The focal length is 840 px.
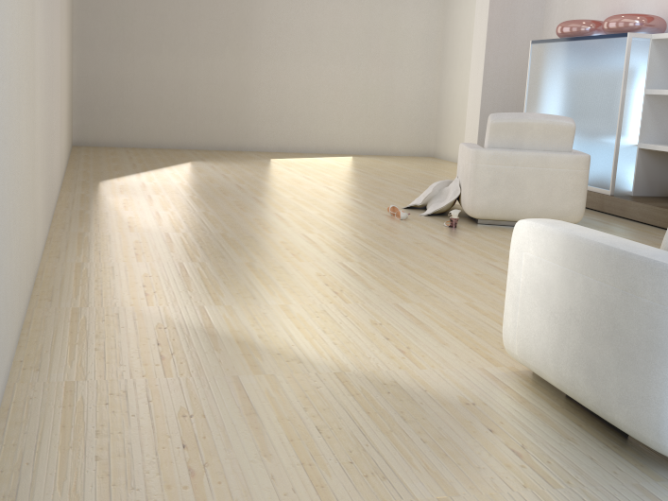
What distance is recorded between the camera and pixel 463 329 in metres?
3.55

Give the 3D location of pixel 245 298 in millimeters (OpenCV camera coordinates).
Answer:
(-408, 219, 3833)

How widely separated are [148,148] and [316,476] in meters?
10.1

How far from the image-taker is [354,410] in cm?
258

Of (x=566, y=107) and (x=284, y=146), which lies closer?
(x=566, y=107)

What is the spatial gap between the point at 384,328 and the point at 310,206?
350 centimetres

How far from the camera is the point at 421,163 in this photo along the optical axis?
11.8 m

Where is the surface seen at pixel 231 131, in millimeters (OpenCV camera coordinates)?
(-1496, -1721, 12076)

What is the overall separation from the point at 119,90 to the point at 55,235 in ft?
22.9

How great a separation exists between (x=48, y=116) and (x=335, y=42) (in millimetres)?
7788

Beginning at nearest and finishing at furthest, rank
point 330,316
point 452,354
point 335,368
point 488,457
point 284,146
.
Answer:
point 488,457 → point 335,368 → point 452,354 → point 330,316 → point 284,146

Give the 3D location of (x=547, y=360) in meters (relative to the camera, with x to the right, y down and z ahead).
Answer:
(0.68, 0.35, 2.72)

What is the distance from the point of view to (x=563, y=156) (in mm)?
6228

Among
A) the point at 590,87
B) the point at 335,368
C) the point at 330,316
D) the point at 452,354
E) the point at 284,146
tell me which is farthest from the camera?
the point at 284,146

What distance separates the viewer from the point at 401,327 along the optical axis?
3.52 metres

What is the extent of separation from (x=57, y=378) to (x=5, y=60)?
1010 millimetres

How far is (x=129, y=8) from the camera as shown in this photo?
1135 centimetres

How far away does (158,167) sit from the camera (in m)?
9.24

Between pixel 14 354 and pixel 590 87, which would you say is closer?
pixel 14 354

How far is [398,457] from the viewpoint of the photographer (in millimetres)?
2271

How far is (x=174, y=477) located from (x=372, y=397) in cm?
82

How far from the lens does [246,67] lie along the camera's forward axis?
1195 cm
